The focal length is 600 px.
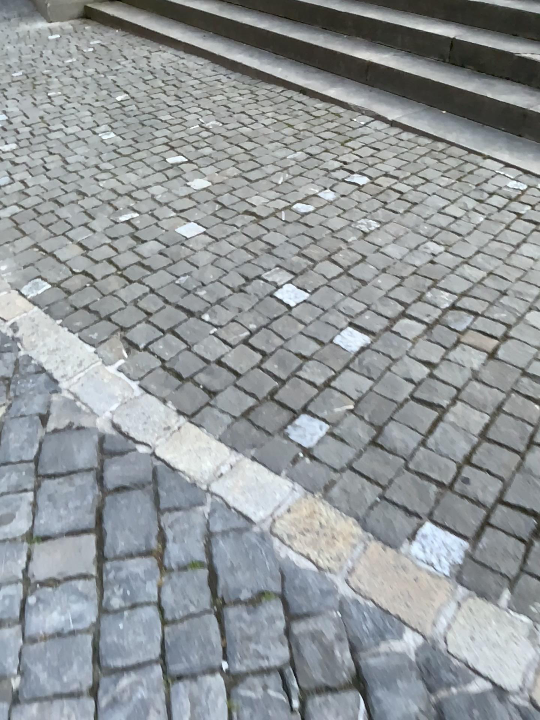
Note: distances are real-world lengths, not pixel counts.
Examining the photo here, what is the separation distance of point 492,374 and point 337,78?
9.52 feet

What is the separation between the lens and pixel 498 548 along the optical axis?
141 cm

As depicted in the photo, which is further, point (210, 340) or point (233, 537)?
point (210, 340)

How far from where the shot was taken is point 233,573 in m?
1.38

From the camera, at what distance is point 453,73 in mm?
3602

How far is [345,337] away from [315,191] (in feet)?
3.65

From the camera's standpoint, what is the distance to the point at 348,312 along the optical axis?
6.95 feet

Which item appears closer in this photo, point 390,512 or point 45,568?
point 45,568

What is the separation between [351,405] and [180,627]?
79cm

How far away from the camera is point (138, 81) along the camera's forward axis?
4.44 meters

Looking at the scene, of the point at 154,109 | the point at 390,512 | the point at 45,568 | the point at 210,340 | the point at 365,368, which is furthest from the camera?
the point at 154,109

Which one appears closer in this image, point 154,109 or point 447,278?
point 447,278

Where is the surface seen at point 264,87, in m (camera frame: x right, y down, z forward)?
(-0.03, -1.83, 4.16)

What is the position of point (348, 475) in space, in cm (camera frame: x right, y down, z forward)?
(21, 32, 159)

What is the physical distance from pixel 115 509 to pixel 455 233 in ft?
5.77

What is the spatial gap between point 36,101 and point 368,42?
92.4 inches

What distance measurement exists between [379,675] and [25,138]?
11.7ft

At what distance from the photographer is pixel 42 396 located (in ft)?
6.12

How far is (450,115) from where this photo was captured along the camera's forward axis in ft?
11.3

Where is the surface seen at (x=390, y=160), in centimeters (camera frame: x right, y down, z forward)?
(63, -99, 310)

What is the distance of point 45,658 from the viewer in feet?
4.05

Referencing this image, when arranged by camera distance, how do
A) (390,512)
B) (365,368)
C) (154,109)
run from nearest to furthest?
(390,512) → (365,368) → (154,109)

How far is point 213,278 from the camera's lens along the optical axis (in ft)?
7.59
